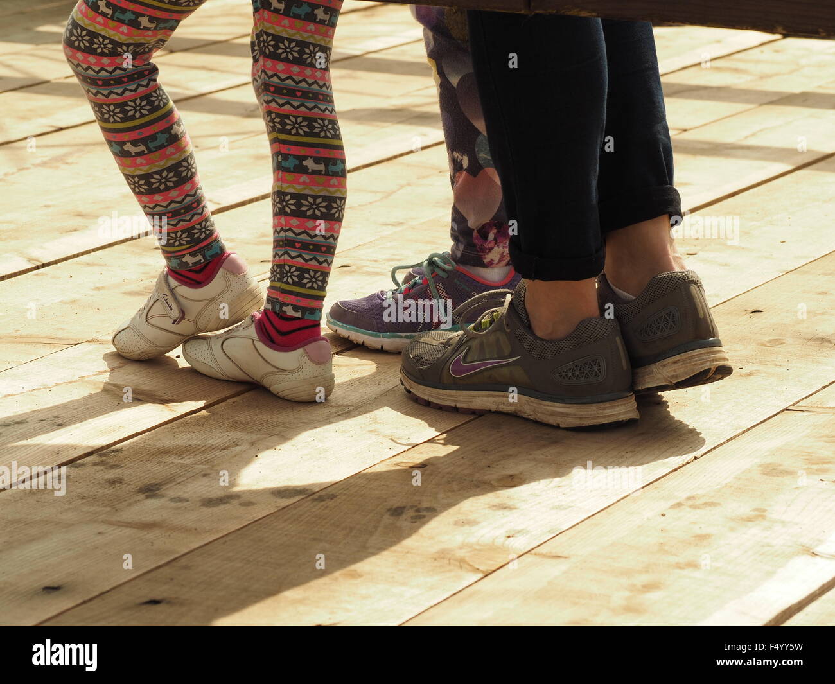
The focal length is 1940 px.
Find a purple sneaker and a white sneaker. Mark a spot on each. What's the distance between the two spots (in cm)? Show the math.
Purple sneaker: pixel (411, 304), depth ≈ 230.8 cm
White sneaker: pixel (264, 363), depth ≈ 215.0 cm
Offset in the image plane ≈ 17.5 cm
Depth offset = 230.8 − 215.0 = 15.8 cm
Distance = √(offset in the image plane² + depth offset²) = √(17.5² + 15.8²) = 23.6 cm
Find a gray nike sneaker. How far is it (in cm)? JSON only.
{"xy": [522, 367], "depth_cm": 205.0}
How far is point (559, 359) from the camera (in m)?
2.022
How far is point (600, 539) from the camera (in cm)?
180.6
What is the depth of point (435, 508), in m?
1.878
